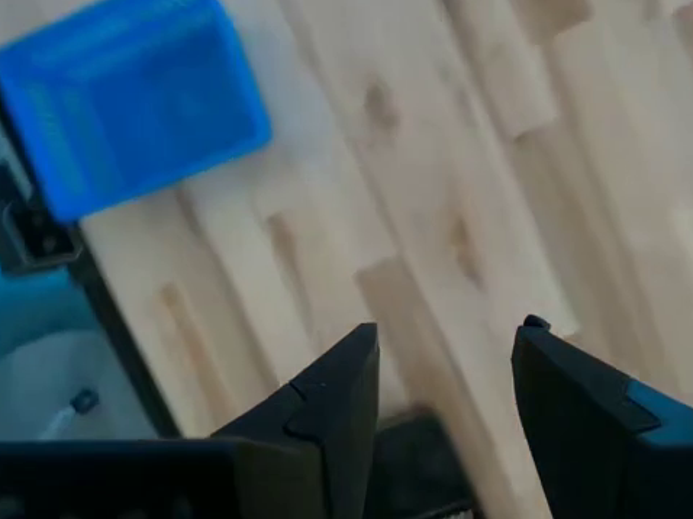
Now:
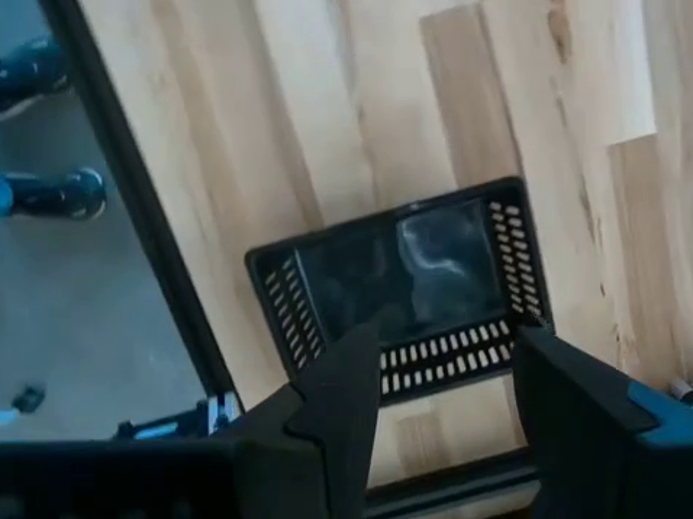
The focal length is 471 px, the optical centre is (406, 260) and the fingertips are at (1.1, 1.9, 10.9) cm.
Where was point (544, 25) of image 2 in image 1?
[456, 265]
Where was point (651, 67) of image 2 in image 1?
[558, 280]
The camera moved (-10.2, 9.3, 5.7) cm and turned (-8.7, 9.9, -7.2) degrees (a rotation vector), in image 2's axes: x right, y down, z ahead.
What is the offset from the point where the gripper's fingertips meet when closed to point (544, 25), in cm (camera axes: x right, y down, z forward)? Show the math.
Match in image 1: (456, 265)
Lens distortion: small
Without the rotation = (456, 265) rotated by (8.7, -9.9, 7.2) degrees = (378, 194)
Disparity in y = 194 - 25 = 169 px
Pixels from centre = 194 - 260 = -66 px
Depth = (focal length · move down - pixels from centre · move ahead) / disparity = (471 · 9.3 - (-66) · 5.7) / 169 = (4380.3 - (-376.2)) / 169 = 4756.5 / 169 = 28.1 cm
Right of the camera = (x - centre x) · depth / focal length = (544 - 406) · 28.1 / 471 = 8.2 cm
Down from the camera = (y - centre y) · depth / focal length = (25 - 260) · 28.1 / 471 = -14.0 cm
Offset = (right, down, depth) - fingertips = (8.2, -14.0, 28.1) - (1.1, 1.9, 10.9) = (7.1, -15.9, 17.2) cm
Would the fingertips close on that exact spot? no
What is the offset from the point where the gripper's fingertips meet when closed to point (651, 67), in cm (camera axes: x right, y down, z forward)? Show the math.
Match in image 1: (558, 280)
Lens distortion: small
Without the rotation = (558, 280) rotated by (8.7, -9.9, 7.2) degrees = (473, 222)
Disparity in x = 473 - 651 = -178 px
Pixels from centre = 473 - 406 = 67 px
Depth = (focal length · move right - pixels from centre · move ahead) / disparity = (471 · (-10.2) - 67 · 5.7) / (-178) = (-4804.2 - 381.9) / (-178) = -5186.1 / (-178) = 29.1 cm
Right of the camera ≈ 15.3 cm
Down from the camera ≈ -12.0 cm
Offset = (right, down, depth) - fingertips = (15.3, -12.0, 29.1) - (1.1, 1.9, 10.9) = (14.2, -13.9, 18.2) cm
Would the fingertips close on that exact spot? no
